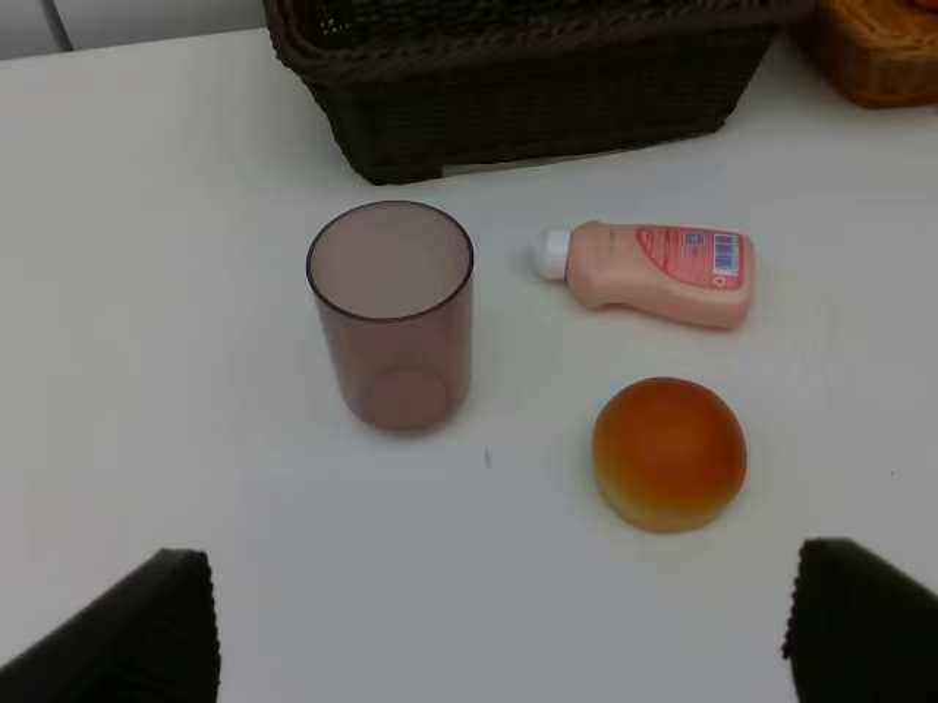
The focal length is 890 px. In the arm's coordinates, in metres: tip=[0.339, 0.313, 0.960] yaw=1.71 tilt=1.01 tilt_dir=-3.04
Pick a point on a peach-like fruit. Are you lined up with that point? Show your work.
Peach-like fruit: pixel (670, 453)
Going straight down, the gripper lands: below the picture
Error right in the picture ≈ 0.092 m
Error up in the picture ≈ 0.133 m
Picture right, in the arm's axes = (cos(yaw), sin(yaw)) = (cos(1.71), sin(1.71)) = (-0.139, 0.990)
Picture up, in the arm's axes = (-sin(yaw), cos(yaw)) = (-0.990, -0.139)
Move = error right × picture right + error up × picture up = 0.092 × (-0.139, 0.990) + 0.133 × (-0.990, -0.139) = (-0.144, 0.073) m
Goal = tip + move = (0.339, 0.313) + (-0.144, 0.073) = (0.195, 0.386) m
Distance to move = √((-0.144)² + 0.073²) = 0.161 m
Lined up (within 0.02 m)? 0.161 ≥ 0.02, so no
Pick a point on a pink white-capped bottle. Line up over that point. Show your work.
Pink white-capped bottle: pixel (652, 270)
Going straight down, the gripper lands: below the picture
Error right in the picture ≈ 0.101 m
Error up in the picture ≈ 0.245 m
Picture right, in the arm's axes = (cos(yaw), sin(yaw)) = (cos(1.71), sin(1.71)) = (-0.139, 0.990)
Picture up, in the arm's axes = (-sin(yaw), cos(yaw)) = (-0.990, -0.139)
Move = error right × picture right + error up × picture up = 0.101 × (-0.139, 0.990) + 0.245 × (-0.990, -0.139) = (-0.257, 0.066) m
Goal = tip + move = (0.339, 0.313) + (-0.257, 0.066) = (0.082, 0.379) m
Distance to move = √((-0.257)² + 0.066²) = 0.265 m
Lined up already (within 0.02 m)? 0.265 ≥ 0.02, so no
